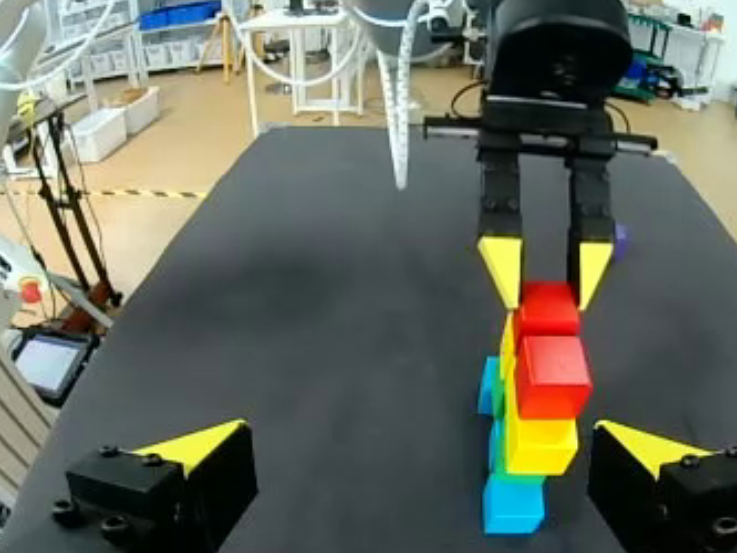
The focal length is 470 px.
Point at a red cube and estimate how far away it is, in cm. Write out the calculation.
Location: (549, 370)
Opposite edges: (553, 337), (553, 419)
Apparent span = 419 - 337 = 82 px
Actual span ≈ 3.9 cm
Distance = focal length × actual span / apparent span = 470 × 3.9 / 82 = 22.4 cm
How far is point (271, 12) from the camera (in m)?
2.173
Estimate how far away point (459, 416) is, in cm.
31.9
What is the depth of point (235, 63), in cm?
366.9
